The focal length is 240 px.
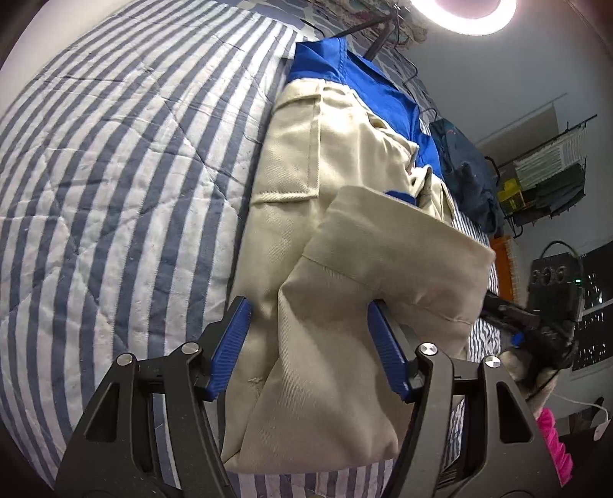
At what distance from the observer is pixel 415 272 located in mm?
112

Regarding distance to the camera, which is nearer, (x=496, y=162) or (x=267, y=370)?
(x=267, y=370)

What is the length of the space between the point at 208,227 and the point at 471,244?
0.152m

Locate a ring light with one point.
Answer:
(475,15)

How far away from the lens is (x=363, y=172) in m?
0.177

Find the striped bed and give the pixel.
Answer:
(115, 172)

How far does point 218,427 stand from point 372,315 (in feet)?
0.361

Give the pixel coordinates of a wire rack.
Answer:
[548,180]

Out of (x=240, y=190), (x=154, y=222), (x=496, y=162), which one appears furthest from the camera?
(x=496, y=162)

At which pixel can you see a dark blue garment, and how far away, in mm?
[467, 180], 401 mm

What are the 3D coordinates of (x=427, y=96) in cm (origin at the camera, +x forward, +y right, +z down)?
(85.5, 57.2, -70.2)

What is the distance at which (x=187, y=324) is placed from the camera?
0.112 meters

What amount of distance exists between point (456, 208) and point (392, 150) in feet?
1.067

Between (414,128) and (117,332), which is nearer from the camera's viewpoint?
(117,332)

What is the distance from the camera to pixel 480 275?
0.108m

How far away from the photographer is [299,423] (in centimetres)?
9.5

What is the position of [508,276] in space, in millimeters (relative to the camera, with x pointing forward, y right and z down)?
(1318, 1551, 239)

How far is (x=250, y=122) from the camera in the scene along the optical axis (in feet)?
0.590

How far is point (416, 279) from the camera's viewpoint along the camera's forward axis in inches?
4.40

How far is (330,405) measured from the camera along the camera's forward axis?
99mm
